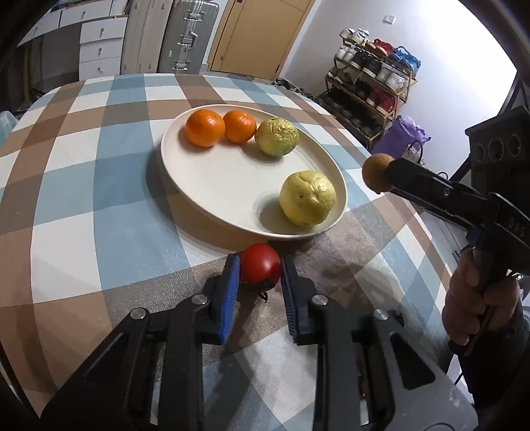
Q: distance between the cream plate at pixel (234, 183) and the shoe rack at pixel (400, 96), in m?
The distance is about 1.89 meters.
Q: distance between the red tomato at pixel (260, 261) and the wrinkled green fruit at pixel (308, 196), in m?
The distance is about 0.08 meters.
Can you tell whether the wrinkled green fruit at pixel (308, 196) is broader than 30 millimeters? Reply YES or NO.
YES
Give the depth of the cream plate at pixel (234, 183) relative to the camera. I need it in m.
0.22 meters.
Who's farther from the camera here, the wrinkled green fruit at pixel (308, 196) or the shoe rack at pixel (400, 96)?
The shoe rack, I'd say.
